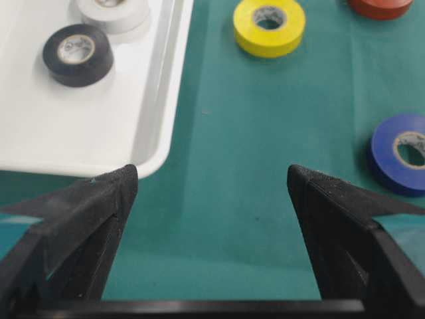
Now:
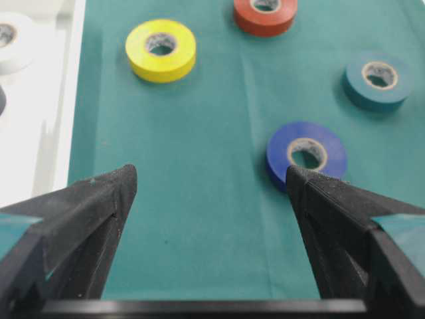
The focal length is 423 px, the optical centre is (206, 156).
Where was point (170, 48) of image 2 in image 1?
[277, 23]
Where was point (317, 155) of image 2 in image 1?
[423, 151]
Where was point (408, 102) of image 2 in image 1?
out of view
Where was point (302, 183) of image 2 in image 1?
on the gripper
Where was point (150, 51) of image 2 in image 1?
[256, 24]
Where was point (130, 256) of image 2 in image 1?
[220, 227]
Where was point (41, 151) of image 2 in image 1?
[142, 114]
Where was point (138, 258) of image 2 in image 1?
[228, 230]
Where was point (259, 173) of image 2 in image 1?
[358, 163]
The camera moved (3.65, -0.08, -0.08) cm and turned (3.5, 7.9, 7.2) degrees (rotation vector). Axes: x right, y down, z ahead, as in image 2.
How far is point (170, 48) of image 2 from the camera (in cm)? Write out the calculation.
Same point in image 1: (277, 23)
Lens distortion: small
With the camera's turn undone = (277, 23) rotated by (-3.5, -7.9, -7.2) degrees = (202, 48)
Shift in x = 202 - 170 = 32 px
Pixels from centre = 202 - 206 = -4 px
Depth = (focal length · move right - pixels from centre · move ahead) / shift = (423 · 3.65 - (-4) · (-0.08)) / 32 = (1543.95 - 0.32) / 32 = 1543.63 / 32 = 48.2 cm
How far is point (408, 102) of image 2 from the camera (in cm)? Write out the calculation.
Same point in image 1: out of view, so can't triangulate
Estimated depth ≈ 45.2 cm
